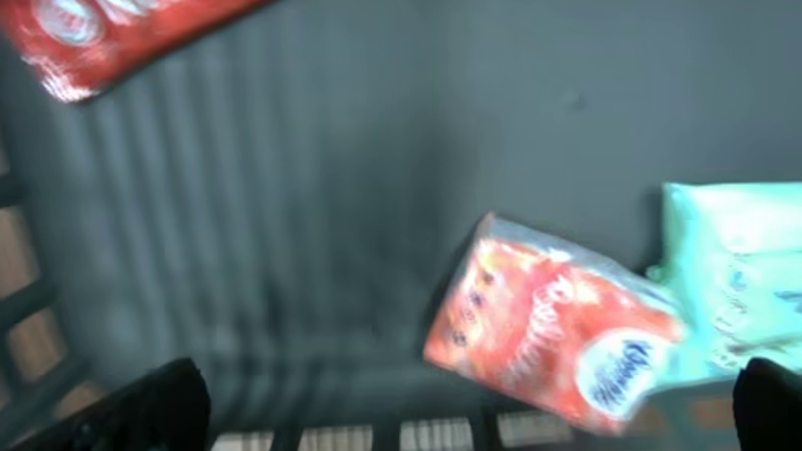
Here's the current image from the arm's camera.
After rotating the photo 90 degrees clockwise, is the orange plastic packet at [560, 328] higher or lower than the red sachet at [92, 23]?
Answer:
Lower.
If I put my fingers on the left side of the red sachet at [92, 23], from the camera's view, are they between the red sachet at [92, 23] and the orange plastic packet at [560, 328]?
Answer:
No.
For a loop over y counting down from height-1 in top-left-origin pixel coordinates, which is reached first, the orange plastic packet at [560, 328] or the red sachet at [92, 23]?
Answer:
The orange plastic packet.
